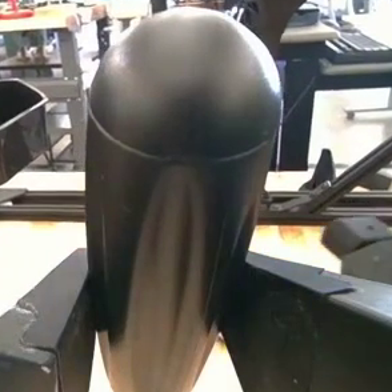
Of the spot at pixel x=6, y=264 and the spot at pixel x=76, y=339, which one is farther from the camera? The spot at pixel x=6, y=264
Of the spot at pixel x=203, y=160 and the spot at pixel x=212, y=305, which one is farther from the camera? The spot at pixel x=212, y=305
Of the black-handled screwdriver located at x=184, y=202 and the spot at pixel x=1, y=51, which one is farther from the camera? The spot at pixel x=1, y=51
Of the spot at pixel x=284, y=176 and the spot at pixel x=168, y=99, which one is farther from the camera? The spot at pixel x=284, y=176
What's the straight distance from the spot at pixel x=76, y=339 over to the black-handled screwdriver located at x=184, y=202, in cm? Around 2.9 cm
How far is the spot at pixel x=212, y=305 located from the spot at pixel x=284, y=176, in cm? Around 73.9 cm
Estimate the true distance between the spot at pixel x=203, y=160 and the spot at pixel x=1, y=51. In cm, please. Around 281.0 cm
